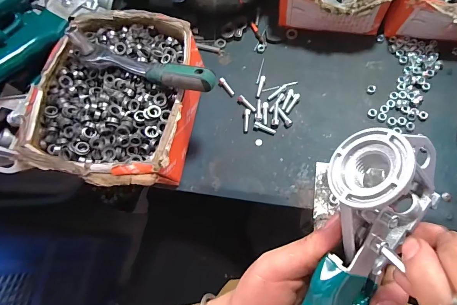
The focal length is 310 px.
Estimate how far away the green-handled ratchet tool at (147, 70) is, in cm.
28.9
